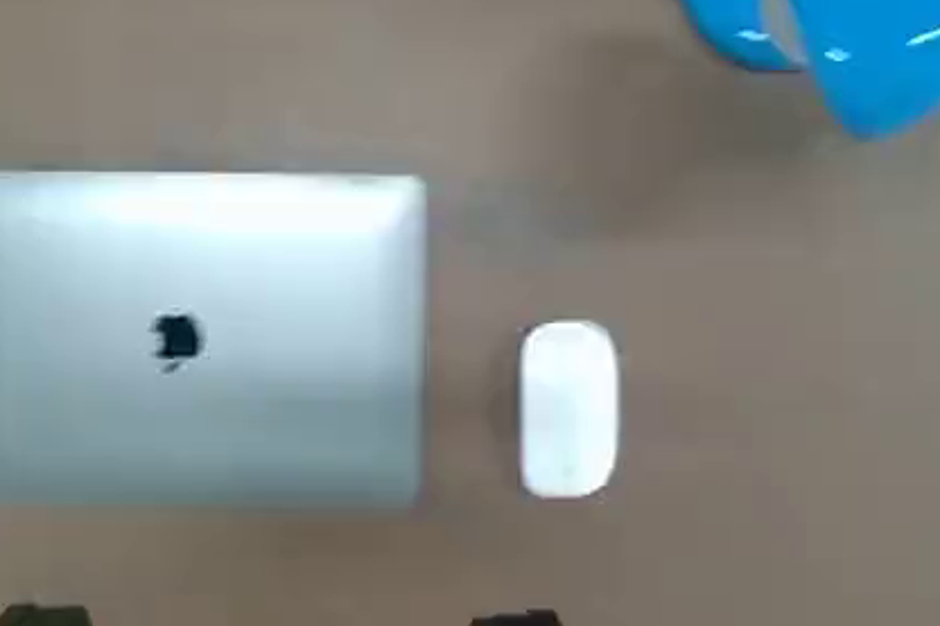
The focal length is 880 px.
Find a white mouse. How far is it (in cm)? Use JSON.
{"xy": [570, 358], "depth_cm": 54.7}
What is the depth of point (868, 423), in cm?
56.1
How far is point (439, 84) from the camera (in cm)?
53.7
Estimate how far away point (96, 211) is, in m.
0.540
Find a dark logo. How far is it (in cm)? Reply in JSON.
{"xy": [179, 335], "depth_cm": 54.7}
